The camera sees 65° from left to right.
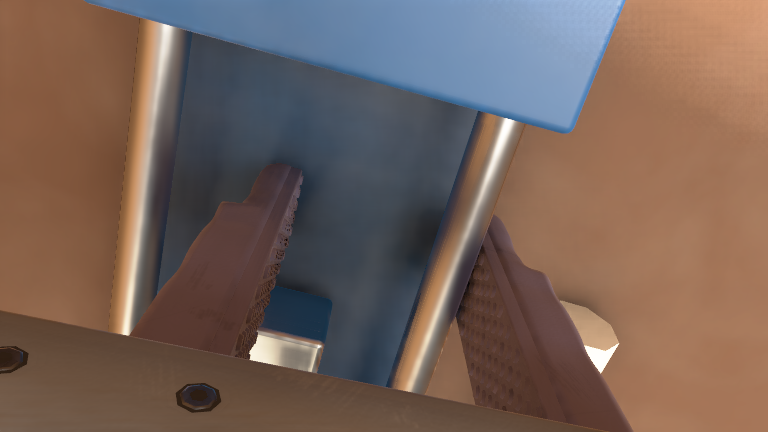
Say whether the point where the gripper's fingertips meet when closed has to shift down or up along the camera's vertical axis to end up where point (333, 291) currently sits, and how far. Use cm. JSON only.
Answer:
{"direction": "down", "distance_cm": 2.2}

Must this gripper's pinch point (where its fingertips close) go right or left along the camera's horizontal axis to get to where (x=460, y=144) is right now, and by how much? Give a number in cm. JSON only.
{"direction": "right", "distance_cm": 2.4}

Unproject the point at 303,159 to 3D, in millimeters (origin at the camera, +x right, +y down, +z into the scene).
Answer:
(-24, -17, 178)

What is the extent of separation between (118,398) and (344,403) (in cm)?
2.5

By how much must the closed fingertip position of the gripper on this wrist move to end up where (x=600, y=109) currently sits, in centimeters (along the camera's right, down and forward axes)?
(7.1, -3.6, 0.6)

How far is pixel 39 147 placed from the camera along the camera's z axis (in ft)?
0.662

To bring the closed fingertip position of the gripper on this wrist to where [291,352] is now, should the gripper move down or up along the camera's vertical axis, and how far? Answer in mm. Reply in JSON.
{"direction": "down", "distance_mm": 37}

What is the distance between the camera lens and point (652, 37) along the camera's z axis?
0.183 m

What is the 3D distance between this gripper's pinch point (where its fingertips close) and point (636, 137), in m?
0.088

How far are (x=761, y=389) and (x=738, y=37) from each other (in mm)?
136

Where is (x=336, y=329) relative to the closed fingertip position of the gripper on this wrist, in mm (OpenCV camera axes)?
(-14, 35, 15)

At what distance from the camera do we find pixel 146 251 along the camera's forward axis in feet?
0.506

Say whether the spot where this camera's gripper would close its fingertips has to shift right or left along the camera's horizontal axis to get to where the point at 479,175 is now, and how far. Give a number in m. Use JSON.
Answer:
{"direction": "right", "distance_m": 0.025}

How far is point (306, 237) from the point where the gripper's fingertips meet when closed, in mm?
22

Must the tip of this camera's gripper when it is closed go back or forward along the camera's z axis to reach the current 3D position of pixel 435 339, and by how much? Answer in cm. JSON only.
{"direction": "back", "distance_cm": 2.4}

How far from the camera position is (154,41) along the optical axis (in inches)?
5.21

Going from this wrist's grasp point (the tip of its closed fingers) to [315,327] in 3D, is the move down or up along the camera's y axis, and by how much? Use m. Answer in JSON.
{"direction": "down", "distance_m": 0.031}

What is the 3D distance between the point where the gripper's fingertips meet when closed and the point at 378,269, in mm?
16

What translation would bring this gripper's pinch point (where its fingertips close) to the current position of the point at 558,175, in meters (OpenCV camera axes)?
(0.060, -0.016, 0.015)
